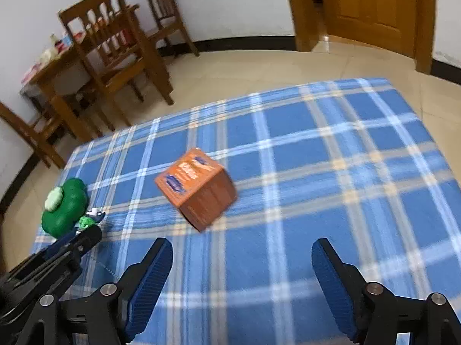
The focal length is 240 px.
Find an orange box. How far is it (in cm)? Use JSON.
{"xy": [196, 188], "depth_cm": 17.4}
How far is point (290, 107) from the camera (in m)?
0.275
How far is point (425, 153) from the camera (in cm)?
18.6
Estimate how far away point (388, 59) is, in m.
1.258
